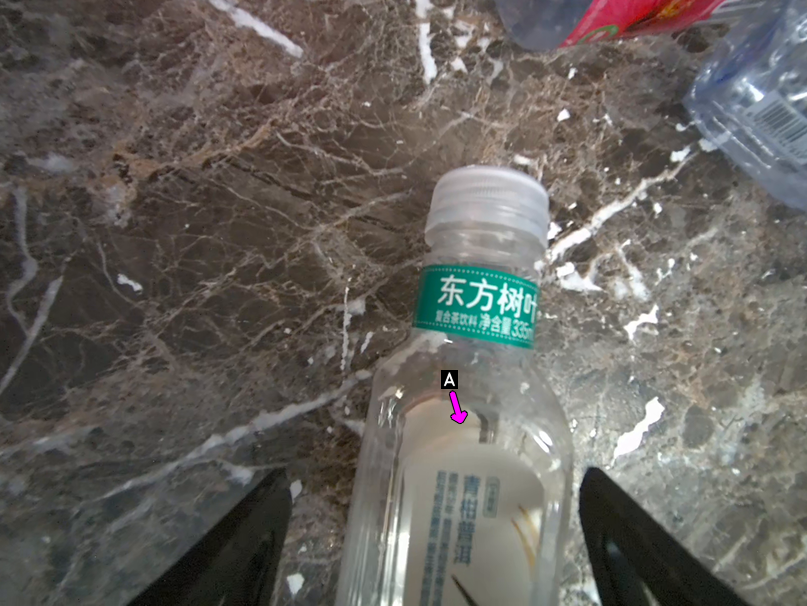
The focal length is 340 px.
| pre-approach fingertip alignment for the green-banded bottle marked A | Right: 0.008 m, then up: 0.025 m. |
